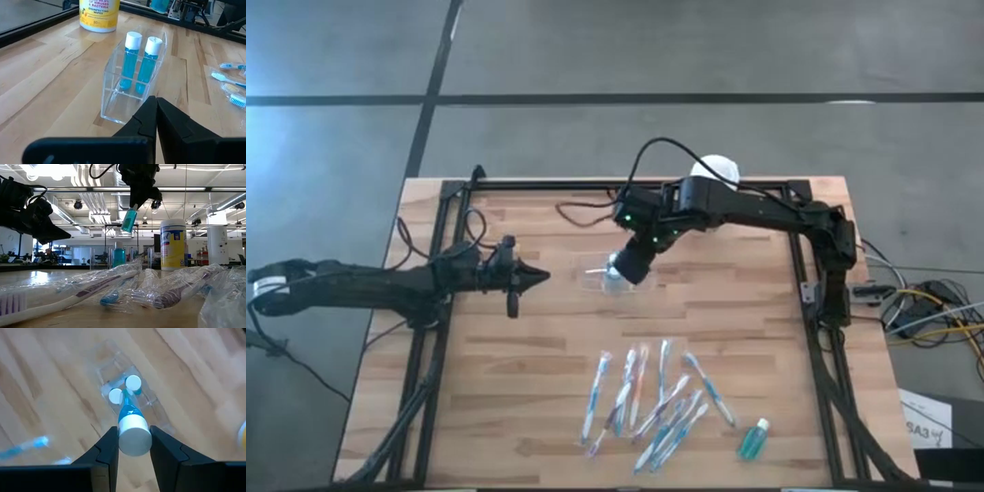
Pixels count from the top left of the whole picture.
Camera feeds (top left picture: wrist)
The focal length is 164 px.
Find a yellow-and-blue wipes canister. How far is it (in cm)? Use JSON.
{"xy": [98, 5], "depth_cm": 40.3}
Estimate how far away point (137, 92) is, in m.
0.277
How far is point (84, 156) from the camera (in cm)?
3.6
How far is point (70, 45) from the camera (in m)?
0.362
